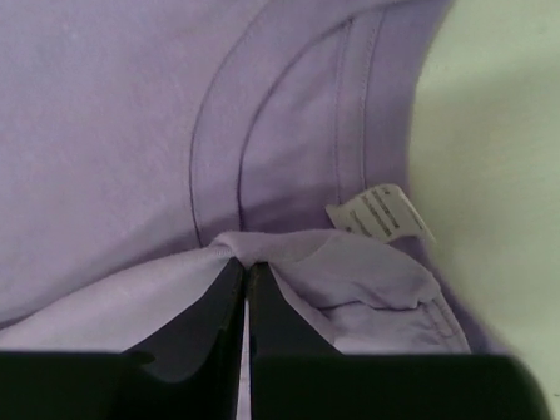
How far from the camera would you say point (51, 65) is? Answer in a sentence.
From the lens, point (51, 65) is about 18.5 cm away.

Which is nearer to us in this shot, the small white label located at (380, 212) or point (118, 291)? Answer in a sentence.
Between the small white label located at (380, 212) and point (118, 291), the one closer to the camera is the small white label located at (380, 212).

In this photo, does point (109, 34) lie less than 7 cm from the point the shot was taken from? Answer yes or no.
No.

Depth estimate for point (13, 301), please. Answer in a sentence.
Point (13, 301) has a depth from the camera of 27.0 cm.

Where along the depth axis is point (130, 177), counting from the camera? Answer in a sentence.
Looking through the camera, point (130, 177) is about 20.6 cm away.

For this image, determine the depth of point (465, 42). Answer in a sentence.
The z-distance from the camera to point (465, 42) is 15.2 cm.

